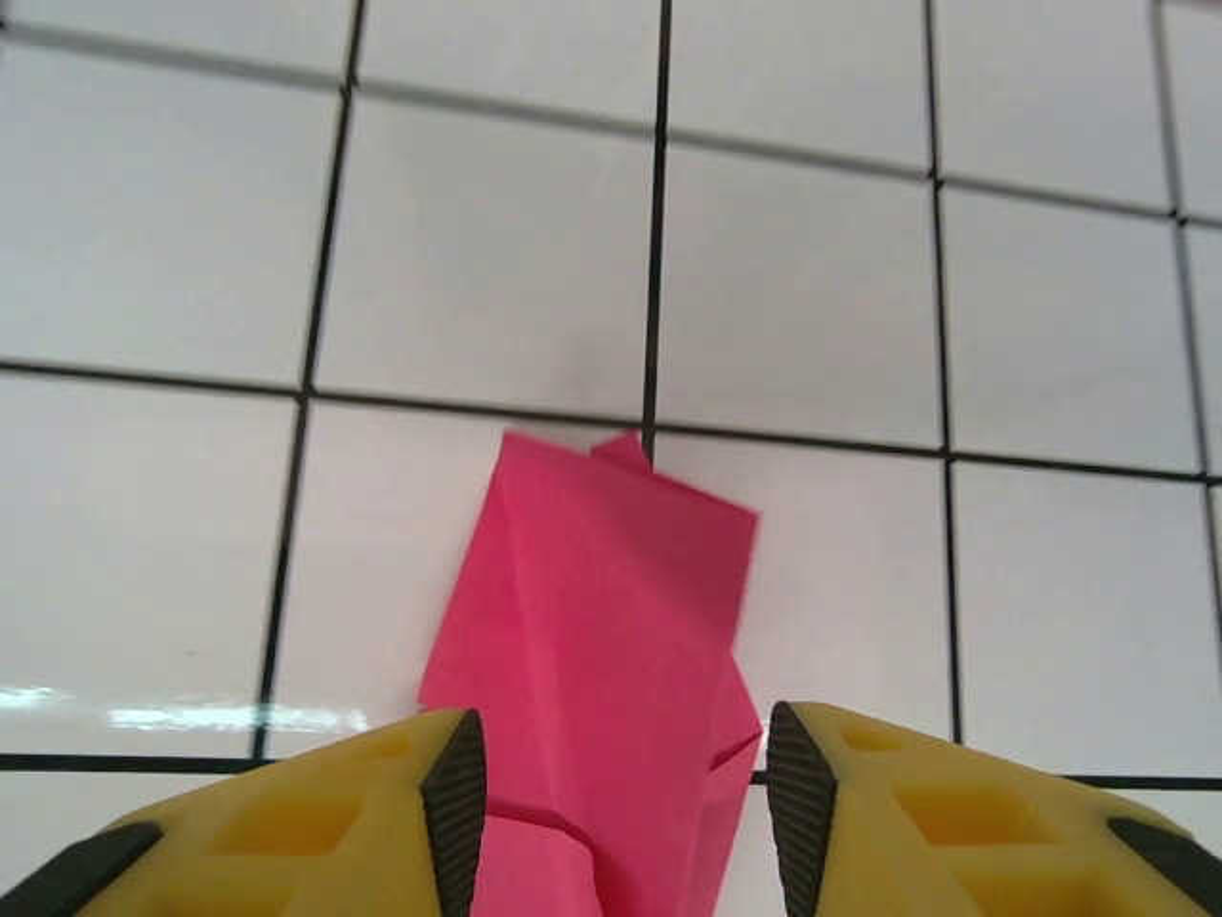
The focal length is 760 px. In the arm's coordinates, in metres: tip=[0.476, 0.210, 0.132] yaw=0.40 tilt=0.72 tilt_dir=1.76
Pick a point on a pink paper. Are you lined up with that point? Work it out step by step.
Pink paper: at (600, 614)
Where the gripper would land if lowered straight down: (548, 692)
Gap right in the image ≈ 0.015 m
Gap up in the image ≈ 0.021 m
Image right, in the arm's axes = (cos(yaw), sin(yaw)) = (cos(0.40), sin(0.40)) = (0.921, 0.389)
Image up, in the arm's axes = (-sin(yaw), cos(yaw)) = (-0.389, 0.921)
Move = gap right × image right + gap up × image up = 0.015 × (0.921, 0.389) + 0.021 × (-0.389, 0.921) = (0.006, 0.025) m
Target = tip + move = (0.476, 0.210) + (0.006, 0.025) = (0.482, 0.235) m
Distance to move = √(0.006² + 0.025²) = 0.026 m
Lined up (within 0.02 m)? 0.026 ≥ 0.02, so no
